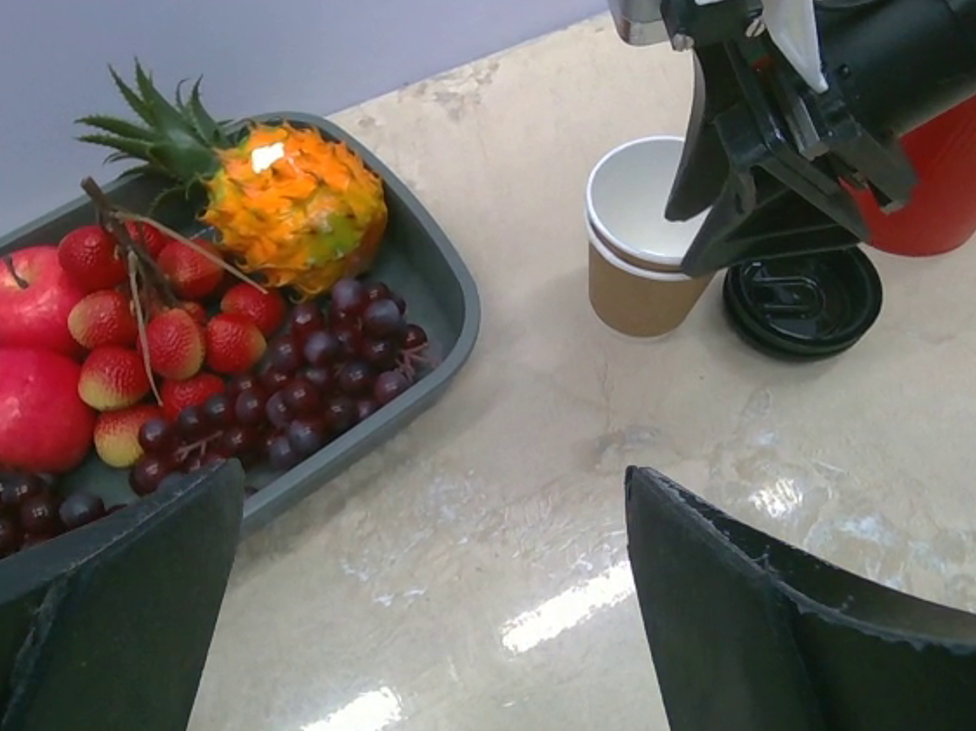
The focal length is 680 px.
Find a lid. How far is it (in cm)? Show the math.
Location: (806, 304)
Opposite edges: (731, 316), (880, 297)
Size in the image = √((880 − 731)² + (316 − 297)²) = 150 px
True size ≈ 8.8 cm
Distance from the camera = focal length × true size / size in the image = 680 × 8.8 / 150 = 39.9 cm
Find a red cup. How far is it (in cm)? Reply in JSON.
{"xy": [961, 151], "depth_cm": 39.1}
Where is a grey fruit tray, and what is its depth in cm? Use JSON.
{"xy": [419, 264], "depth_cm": 44.7}
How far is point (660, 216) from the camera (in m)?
0.39
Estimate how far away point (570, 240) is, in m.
0.48
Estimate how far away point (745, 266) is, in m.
0.43
